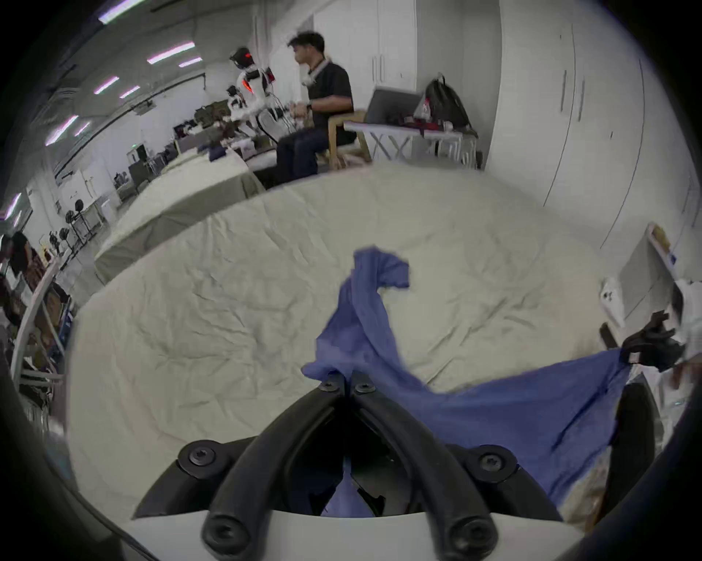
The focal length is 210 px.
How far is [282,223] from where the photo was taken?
0.522 metres

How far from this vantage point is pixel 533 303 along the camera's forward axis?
1.098 ft

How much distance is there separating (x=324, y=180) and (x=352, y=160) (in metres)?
0.749

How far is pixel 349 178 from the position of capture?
723 millimetres

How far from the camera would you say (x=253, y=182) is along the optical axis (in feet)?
3.171

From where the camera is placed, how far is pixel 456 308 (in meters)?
0.338

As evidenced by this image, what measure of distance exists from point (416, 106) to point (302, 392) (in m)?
1.270

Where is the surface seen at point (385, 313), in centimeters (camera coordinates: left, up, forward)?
(-5.6, -5.1, 33.1)

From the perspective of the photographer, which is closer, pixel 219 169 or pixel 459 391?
pixel 459 391

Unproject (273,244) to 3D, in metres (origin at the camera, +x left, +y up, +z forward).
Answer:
(0.183, 0.089, 0.464)

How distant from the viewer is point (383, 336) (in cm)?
29.1

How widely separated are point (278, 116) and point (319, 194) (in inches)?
68.10

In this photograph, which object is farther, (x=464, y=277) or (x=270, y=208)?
(x=270, y=208)

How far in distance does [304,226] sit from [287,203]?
160 millimetres

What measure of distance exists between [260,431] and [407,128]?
1.158 metres

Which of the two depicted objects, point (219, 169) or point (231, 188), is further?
point (219, 169)

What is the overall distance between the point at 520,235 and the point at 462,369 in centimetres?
50.9

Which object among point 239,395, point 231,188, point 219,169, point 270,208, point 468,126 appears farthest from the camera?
point 468,126

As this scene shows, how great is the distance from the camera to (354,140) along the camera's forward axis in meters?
1.253

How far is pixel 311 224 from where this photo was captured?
51.4 cm

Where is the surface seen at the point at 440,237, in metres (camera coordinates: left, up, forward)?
(-0.220, 0.109, 0.473)

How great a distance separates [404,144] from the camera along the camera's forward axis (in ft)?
3.676

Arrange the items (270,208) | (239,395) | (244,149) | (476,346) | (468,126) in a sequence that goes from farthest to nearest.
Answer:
(244,149) → (468,126) → (270,208) → (476,346) → (239,395)
